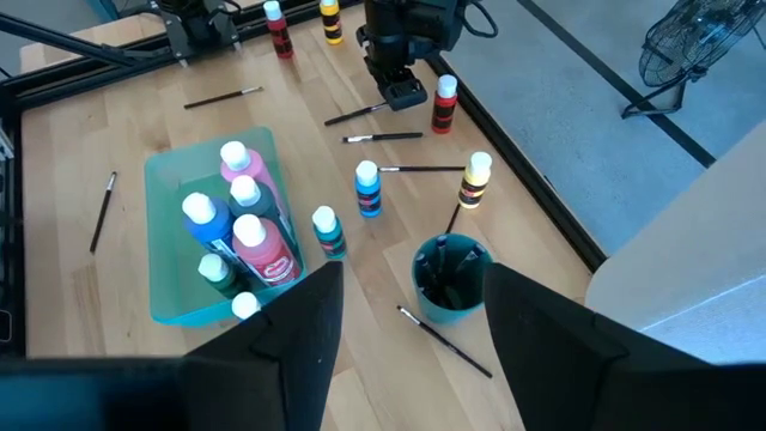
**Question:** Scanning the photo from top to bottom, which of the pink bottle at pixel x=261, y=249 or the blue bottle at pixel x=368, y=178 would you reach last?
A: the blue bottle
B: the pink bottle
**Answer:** B

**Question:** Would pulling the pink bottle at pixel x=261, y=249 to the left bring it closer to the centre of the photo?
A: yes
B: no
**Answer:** B

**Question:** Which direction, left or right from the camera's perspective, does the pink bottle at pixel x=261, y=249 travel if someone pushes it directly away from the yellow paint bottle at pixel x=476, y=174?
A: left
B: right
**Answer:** A

